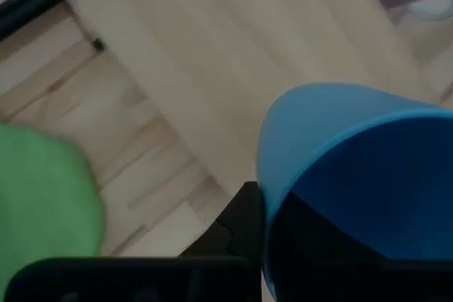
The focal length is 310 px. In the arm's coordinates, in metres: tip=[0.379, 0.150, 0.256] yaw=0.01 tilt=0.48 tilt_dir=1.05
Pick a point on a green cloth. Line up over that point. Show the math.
Green cloth: pixel (15, 206)
Spot straight below the gripper: (190, 176)
Offset right in the picture ≈ -0.175 m
Offset up in the picture ≈ -0.030 m
Picture right, in the arm's axes = (cos(yaw), sin(yaw)) = (cos(0.01), sin(0.01)) = (1.000, 0.010)
Picture up, in the arm's axes = (-sin(yaw), cos(yaw)) = (-0.010, 1.000)
Move = offset right × picture right + offset up × picture up = -0.175 × (1.000, 0.010) + (-0.030) × (-0.010, 1.000) = (-0.175, -0.032) m
Goal = tip + move = (0.379, 0.150) + (-0.175, -0.032) = (0.204, 0.118) m
Distance to move = √((-0.175)² + (-0.032)²) = 0.178 m
Lined up before moving (within 0.02 m)? 0.178 ≥ 0.02, so no
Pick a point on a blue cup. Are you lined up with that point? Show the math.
Blue cup: pixel (406, 168)
Spot straight below the gripper: (190, 176)
Offset right in the picture ≈ 0.069 m
Offset up in the picture ≈ 0.011 m
Picture right, in the arm's axes = (cos(yaw), sin(yaw)) = (cos(0.01), sin(0.01)) = (1.000, 0.010)
Picture up, in the arm's axes = (-sin(yaw), cos(yaw)) = (-0.010, 1.000)
Move = offset right × picture right + offset up × picture up = 0.069 × (1.000, 0.010) + 0.011 × (-0.010, 1.000) = (0.069, 0.012) m
Goal = tip + move = (0.379, 0.150) + (0.069, 0.012) = (0.448, 0.162) m
Distance to move = √(0.069² + 0.012²) = 0.070 m
Lined up (within 0.02 m)? 0.070 ≥ 0.02, so no
